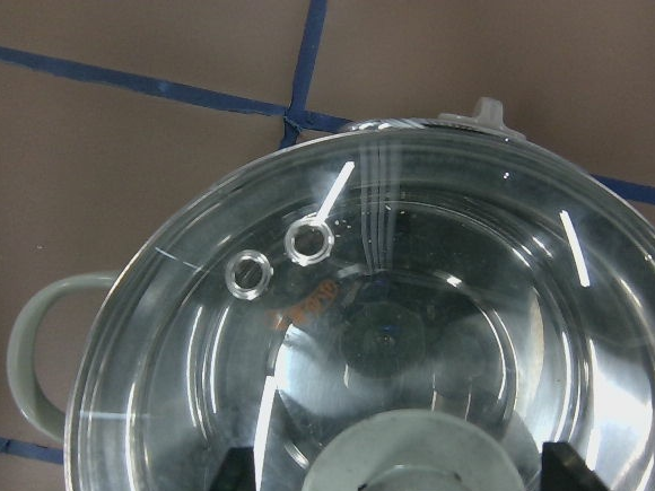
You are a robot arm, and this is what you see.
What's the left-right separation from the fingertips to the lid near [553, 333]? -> right by 8.1 centimeters
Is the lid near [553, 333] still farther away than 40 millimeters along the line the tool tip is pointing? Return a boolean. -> true
